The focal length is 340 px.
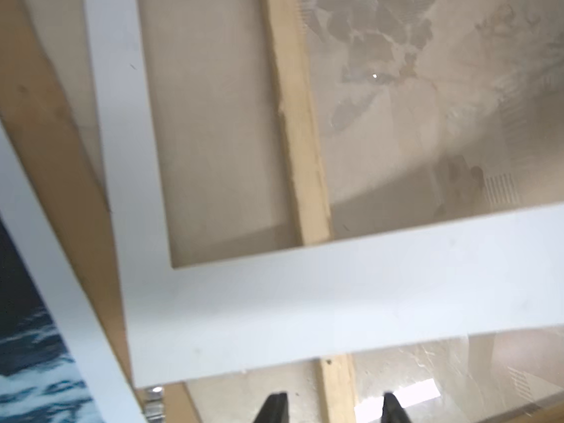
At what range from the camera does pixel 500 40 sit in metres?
0.20

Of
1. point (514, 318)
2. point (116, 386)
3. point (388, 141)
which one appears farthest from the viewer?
point (388, 141)

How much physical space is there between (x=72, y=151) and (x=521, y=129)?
0.26 metres

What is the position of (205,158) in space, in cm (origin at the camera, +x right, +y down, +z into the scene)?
(-3.8, -2.6, 18.4)

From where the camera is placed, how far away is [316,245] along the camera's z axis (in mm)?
166

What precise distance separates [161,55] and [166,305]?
0.12 m

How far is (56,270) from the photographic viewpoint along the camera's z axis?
0.17 metres

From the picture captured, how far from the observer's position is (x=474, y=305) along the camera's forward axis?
138 millimetres

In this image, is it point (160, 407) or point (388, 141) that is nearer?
point (160, 407)

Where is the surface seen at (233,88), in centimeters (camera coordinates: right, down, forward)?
(-2.4, -6.1, 18.8)

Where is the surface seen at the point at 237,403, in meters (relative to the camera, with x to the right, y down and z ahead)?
(-0.021, 0.093, 0.175)

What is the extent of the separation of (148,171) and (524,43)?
24.6 centimetres

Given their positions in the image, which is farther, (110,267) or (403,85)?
(403,85)

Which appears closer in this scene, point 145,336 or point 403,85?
point 145,336

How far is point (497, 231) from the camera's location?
0.444 feet

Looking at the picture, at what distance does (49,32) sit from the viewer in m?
0.18

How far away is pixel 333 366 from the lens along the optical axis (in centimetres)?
16.2

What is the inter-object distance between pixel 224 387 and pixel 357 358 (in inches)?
2.82

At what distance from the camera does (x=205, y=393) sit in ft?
0.57

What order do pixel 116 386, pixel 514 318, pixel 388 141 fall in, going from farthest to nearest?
pixel 388 141 > pixel 116 386 > pixel 514 318

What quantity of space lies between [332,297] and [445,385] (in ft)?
0.32

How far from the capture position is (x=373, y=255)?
6.05 inches

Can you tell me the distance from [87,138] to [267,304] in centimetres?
11.4
